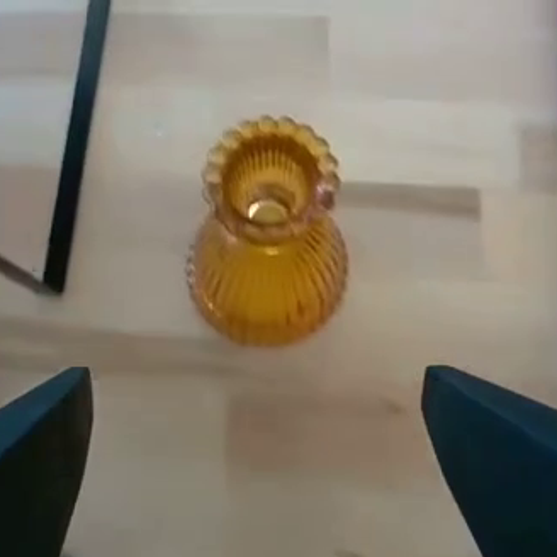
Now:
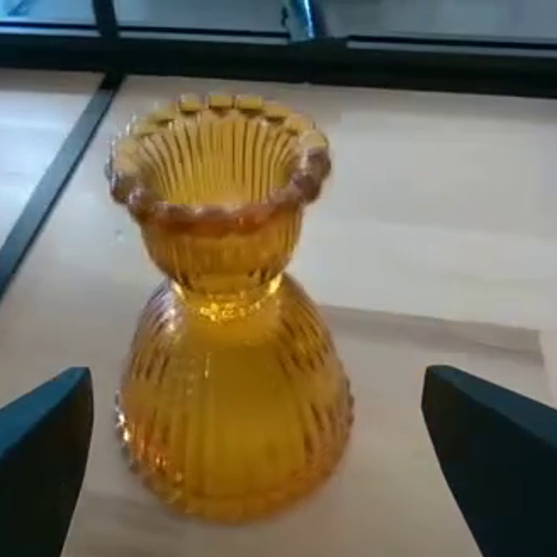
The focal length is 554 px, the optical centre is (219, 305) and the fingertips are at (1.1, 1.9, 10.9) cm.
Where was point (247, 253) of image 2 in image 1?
[288, 234]
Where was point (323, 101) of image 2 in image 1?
out of view
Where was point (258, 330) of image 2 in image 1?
[295, 249]
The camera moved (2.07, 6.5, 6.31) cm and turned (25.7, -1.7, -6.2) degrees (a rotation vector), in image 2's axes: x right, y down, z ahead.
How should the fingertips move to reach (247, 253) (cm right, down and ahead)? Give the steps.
Same point in image 1: (288, 234)
Lens distortion: small
With the camera's turn undone = (288, 234) rotated by (-25.7, 1.7, 6.2) degrees = (302, 499)
Disparity in y = 499 - 253 = 246 px
Pixels from centre = 499 - 305 = 194 px
Depth = (focal length * move down - pixels from centre * move ahead) / disparity = (554 * 6.5 - 194 * 6.31) / 246 = (3601 - 1224.14) / 246 = 2376.86 / 246 = 9.7 cm
Right of the camera = (x - centre x) * depth / focal length = (247 - 219) * 9.7 / 554 = 0.5 cm
Down from the camera = (y - centre y) * depth / focal length = (253 - 305) * 9.7 / 554 = -0.9 cm
Offset = (right, down, depth) - fingertips = (0.5, -0.9, 9.7) - (1.1, 1.9, 10.9) = (-0.6, -2.8, -1.2) cm
Between the fingers? no
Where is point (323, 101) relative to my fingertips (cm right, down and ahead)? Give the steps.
Same point in image 1: out of view, so can't triangulate
Depth by eye: about 27.2 cm
Right of the camera = (x - centre x) * depth / focal length = (323 - 219) * 27.2 / 554 = 5.1 cm
Down from the camera = (y - centre y) * depth / focal length = (101 - 305) * 27.2 / 554 = -10.0 cm
Offset = (right, down, depth) - fingertips = (5.1, -10.0, 27.2) - (1.1, 1.9, 10.9) = (4.0, -11.9, 16.3) cm
Between the fingers? no
